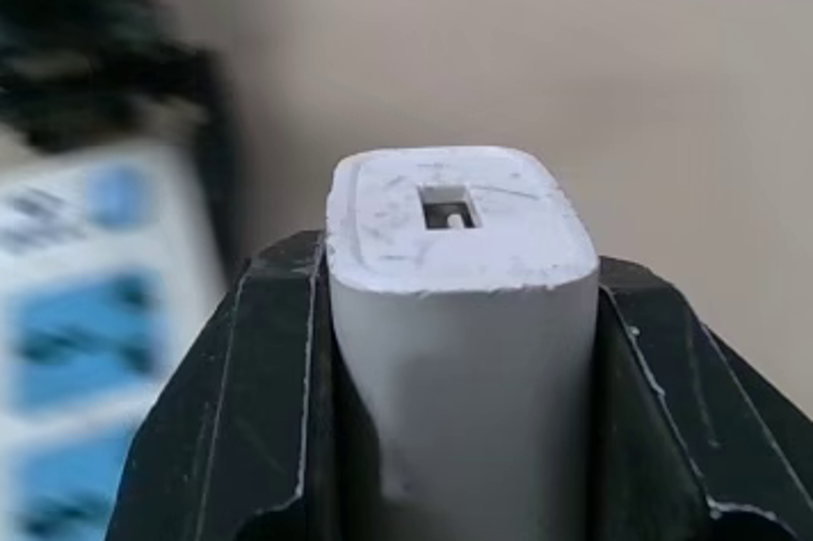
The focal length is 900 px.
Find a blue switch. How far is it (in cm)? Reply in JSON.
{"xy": [117, 188], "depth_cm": 22.3}
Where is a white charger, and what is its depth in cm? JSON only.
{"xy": [462, 256], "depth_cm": 7.3}
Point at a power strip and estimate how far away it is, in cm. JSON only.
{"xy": [87, 275], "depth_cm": 20.5}
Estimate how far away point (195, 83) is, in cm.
24.2
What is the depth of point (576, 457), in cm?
7.5
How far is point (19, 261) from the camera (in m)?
0.209
